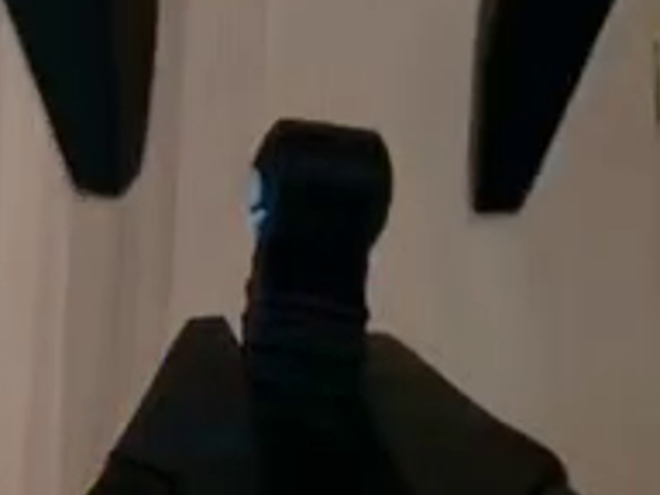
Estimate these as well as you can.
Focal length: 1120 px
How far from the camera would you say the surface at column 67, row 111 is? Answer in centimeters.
approximately 8.9 centimeters
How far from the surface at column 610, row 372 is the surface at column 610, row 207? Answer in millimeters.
approximately 26 millimeters
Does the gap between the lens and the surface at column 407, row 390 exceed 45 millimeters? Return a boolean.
true
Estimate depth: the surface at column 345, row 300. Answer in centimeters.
approximately 10.0 centimeters
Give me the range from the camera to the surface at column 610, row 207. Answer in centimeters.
approximately 18.3 centimeters
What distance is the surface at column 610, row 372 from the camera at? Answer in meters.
approximately 0.180 meters
